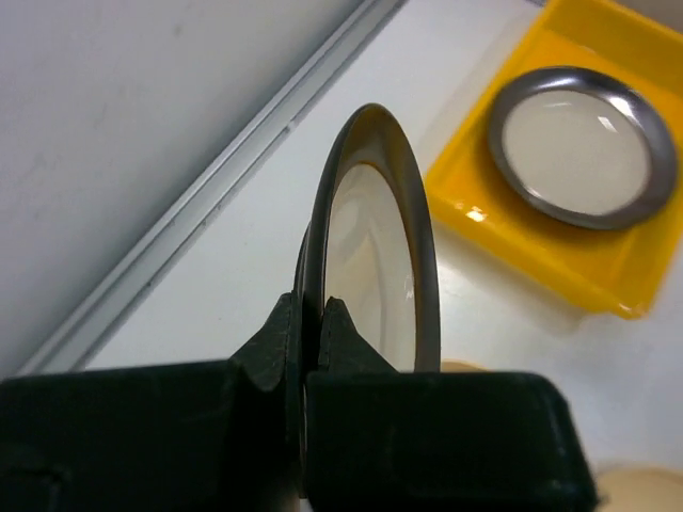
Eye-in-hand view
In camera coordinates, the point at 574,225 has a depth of 44.8 cm.
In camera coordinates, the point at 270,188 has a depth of 48.6 cm.
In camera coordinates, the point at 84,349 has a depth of 43.2 cm.
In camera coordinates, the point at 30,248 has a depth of 36.6 cm.
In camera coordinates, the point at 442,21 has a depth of 58.6 cm.
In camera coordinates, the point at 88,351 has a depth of 42.9 cm.
